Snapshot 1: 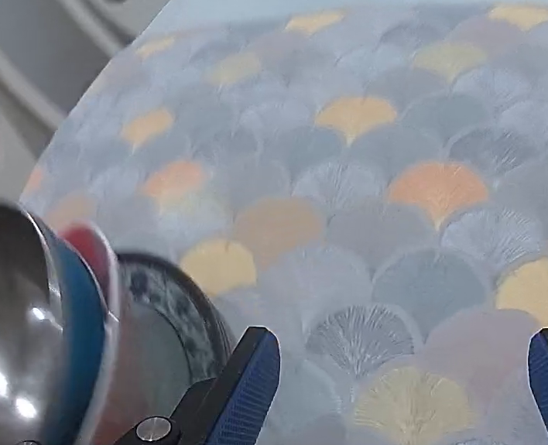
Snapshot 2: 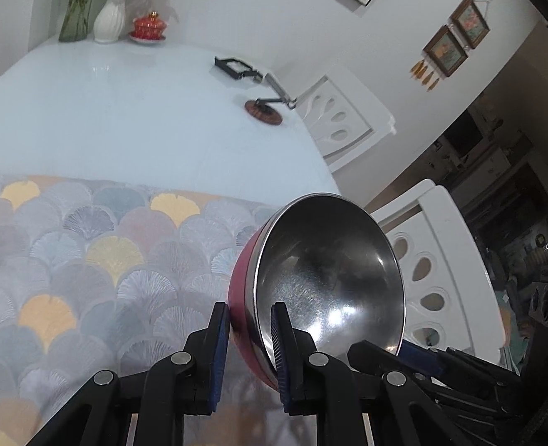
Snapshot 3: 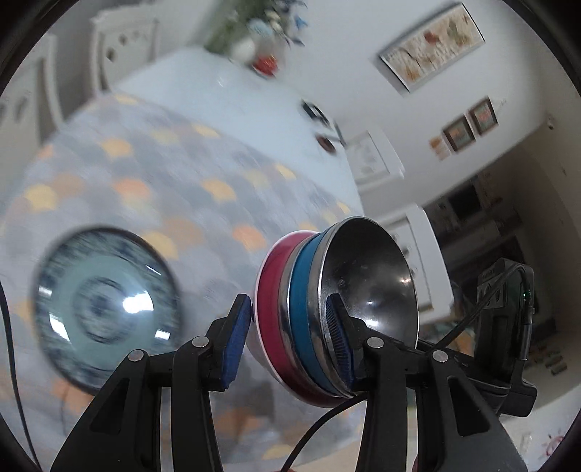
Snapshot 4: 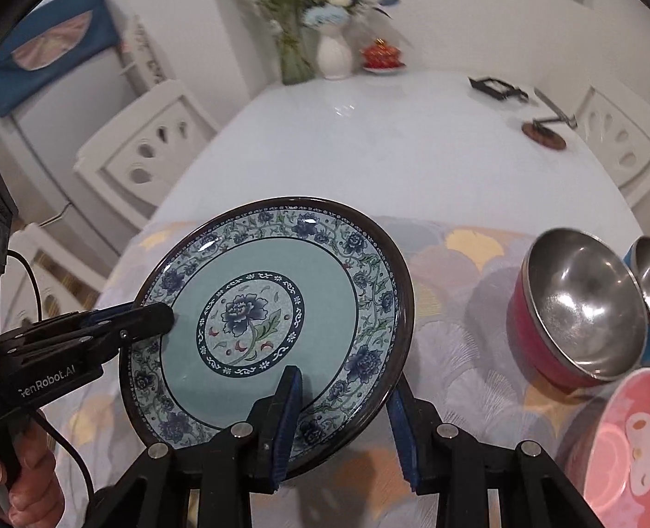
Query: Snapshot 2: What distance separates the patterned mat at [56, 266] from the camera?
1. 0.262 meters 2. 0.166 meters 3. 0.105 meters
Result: 2
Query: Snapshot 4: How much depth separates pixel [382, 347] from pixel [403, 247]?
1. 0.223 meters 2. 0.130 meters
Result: 2
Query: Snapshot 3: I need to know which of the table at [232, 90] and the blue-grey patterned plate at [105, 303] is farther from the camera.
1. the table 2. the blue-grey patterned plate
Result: 1
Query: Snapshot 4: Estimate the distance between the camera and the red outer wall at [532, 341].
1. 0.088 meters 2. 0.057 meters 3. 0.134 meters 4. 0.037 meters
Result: 3
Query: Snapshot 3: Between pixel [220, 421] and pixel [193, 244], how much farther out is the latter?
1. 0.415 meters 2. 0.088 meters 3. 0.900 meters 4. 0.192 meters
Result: 2
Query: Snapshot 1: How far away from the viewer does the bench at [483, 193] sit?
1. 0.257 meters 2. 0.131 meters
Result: 1
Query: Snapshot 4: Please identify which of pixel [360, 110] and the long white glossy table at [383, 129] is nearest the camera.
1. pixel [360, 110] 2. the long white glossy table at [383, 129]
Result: 2
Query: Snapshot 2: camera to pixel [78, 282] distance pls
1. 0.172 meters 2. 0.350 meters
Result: 1
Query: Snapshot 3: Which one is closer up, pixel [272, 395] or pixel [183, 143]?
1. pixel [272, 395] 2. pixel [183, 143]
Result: 1
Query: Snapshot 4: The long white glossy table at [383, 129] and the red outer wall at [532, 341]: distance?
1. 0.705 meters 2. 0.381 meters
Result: 2
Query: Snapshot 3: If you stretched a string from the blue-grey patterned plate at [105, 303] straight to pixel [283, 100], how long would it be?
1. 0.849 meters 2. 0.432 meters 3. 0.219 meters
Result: 1
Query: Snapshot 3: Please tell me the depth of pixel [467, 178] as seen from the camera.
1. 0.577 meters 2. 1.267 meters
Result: 2
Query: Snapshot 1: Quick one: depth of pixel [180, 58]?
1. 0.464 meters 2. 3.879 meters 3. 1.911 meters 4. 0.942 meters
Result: 1
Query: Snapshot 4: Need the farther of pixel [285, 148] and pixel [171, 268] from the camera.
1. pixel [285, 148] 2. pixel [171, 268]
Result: 1
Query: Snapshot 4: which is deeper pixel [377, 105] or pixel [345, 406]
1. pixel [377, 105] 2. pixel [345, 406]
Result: 1
